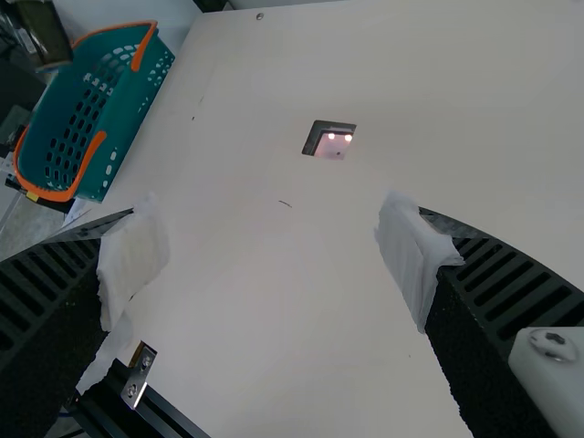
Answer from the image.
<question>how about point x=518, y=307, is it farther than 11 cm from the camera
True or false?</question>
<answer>false</answer>
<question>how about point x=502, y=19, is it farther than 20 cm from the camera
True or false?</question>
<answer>true</answer>
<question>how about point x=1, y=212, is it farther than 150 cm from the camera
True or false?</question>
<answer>true</answer>
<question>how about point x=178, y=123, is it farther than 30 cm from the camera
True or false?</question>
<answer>true</answer>
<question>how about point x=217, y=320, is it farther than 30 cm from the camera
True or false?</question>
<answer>true</answer>
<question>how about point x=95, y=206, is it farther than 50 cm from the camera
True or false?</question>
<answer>true</answer>
